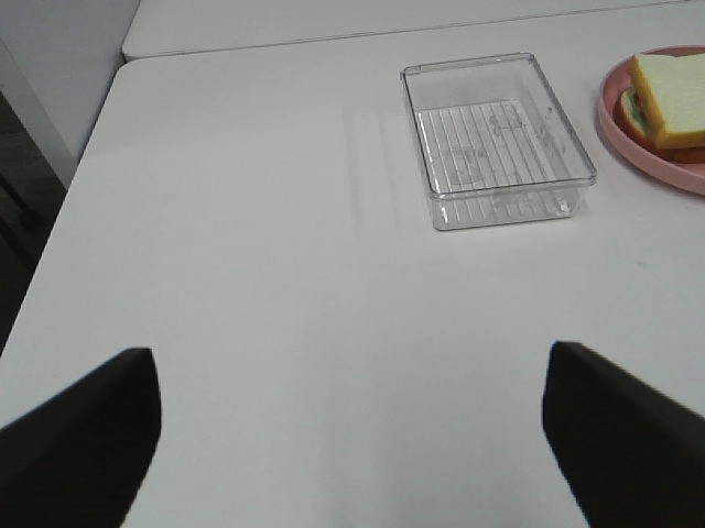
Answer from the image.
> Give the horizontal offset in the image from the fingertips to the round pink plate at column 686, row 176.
28.7 cm right
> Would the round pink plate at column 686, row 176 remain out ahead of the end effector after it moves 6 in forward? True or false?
true
